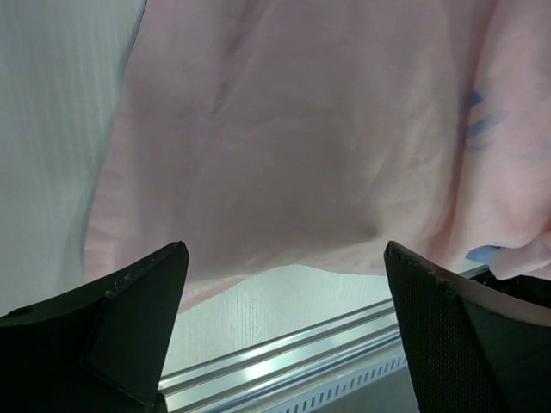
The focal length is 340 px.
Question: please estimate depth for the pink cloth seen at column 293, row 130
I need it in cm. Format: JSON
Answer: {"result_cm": 18.9}

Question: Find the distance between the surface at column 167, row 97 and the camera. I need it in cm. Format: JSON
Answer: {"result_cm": 18.3}

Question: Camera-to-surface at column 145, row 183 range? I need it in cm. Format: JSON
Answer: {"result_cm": 19.7}

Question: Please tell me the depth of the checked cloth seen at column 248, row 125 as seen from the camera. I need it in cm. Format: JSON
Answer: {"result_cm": null}

